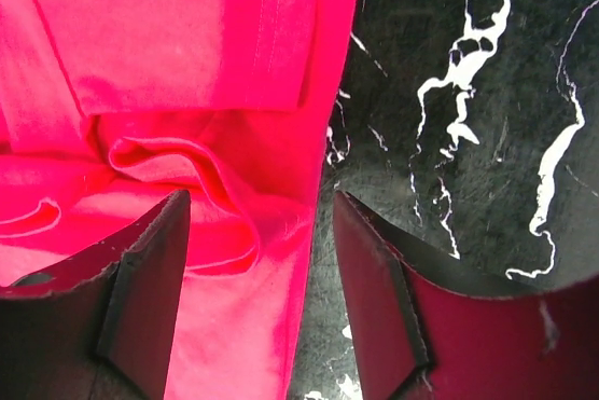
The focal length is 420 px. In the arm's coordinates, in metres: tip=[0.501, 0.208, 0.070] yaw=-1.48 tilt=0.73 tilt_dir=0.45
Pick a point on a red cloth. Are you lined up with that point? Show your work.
Red cloth: at (129, 44)
Where the gripper would land if lowered vertically: (286, 174)
Error right in the image: about -0.076 m
Error up in the image: about 0.057 m
Image right, in the arm's axes = (cos(yaw), sin(yaw)) = (cos(-1.48), sin(-1.48)) = (0.091, -0.996)
Image up, in the arm's axes = (-sin(yaw), cos(yaw)) = (0.996, 0.091)
Move = error right * image right + error up * image up = -0.076 * (0.091, -0.996) + 0.057 * (0.996, 0.091) = (0.050, 0.081) m
Goal = tip + move = (0.501, 0.208) + (0.050, 0.081) = (0.551, 0.289) m
Length of the move = sqrt(0.050^2 + 0.081^2) = 0.095 m
Lined up (within 0.02 m)? 0.095 >= 0.02, so no
